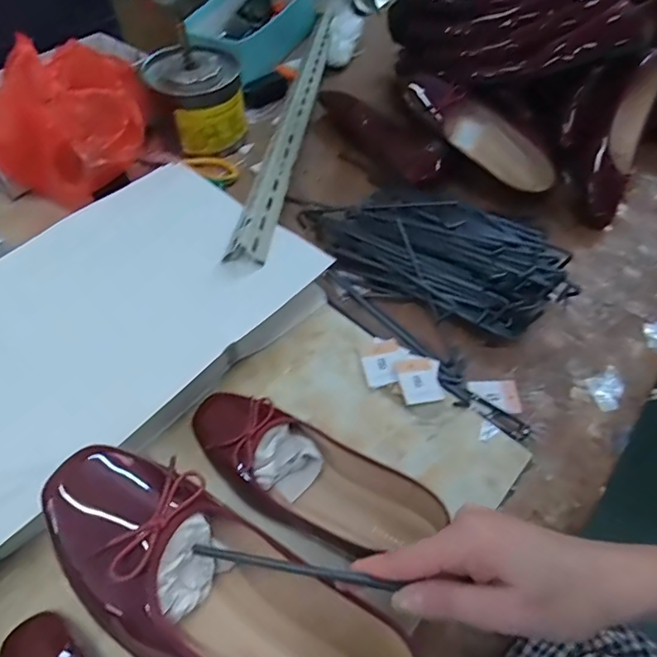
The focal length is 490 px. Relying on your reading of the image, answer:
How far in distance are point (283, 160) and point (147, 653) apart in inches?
21.83

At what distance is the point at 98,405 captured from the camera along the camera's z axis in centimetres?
48.1

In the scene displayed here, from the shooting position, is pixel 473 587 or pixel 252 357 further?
pixel 252 357

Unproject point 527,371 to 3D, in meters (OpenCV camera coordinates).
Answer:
(0.226, 0.049, 0.555)

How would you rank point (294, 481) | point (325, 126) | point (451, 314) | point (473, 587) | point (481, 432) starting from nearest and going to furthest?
point (473, 587) < point (294, 481) < point (481, 432) < point (451, 314) < point (325, 126)

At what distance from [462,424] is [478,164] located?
1.309 feet

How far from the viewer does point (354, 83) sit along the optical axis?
0.926 meters

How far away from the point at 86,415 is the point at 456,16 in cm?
69.6

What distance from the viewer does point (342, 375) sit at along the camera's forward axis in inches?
21.02

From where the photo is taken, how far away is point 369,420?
0.504 m

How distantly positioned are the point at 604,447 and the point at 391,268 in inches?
11.86

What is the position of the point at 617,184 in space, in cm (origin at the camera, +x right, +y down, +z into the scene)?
(40.4, -20.2, 68.4)

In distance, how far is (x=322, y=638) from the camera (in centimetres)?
31.7

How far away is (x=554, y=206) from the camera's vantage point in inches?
27.27

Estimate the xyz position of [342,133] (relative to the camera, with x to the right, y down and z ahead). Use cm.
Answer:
(2.2, -31.6, 79.2)

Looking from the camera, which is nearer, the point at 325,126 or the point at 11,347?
the point at 11,347

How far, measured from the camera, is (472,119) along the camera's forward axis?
705mm

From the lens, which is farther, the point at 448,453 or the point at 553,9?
the point at 553,9

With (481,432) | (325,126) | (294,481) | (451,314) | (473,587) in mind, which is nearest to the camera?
(473,587)

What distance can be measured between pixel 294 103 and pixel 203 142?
0.156 m

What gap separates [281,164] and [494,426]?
0.415 metres

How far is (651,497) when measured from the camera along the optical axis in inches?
67.72

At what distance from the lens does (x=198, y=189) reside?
1.953ft
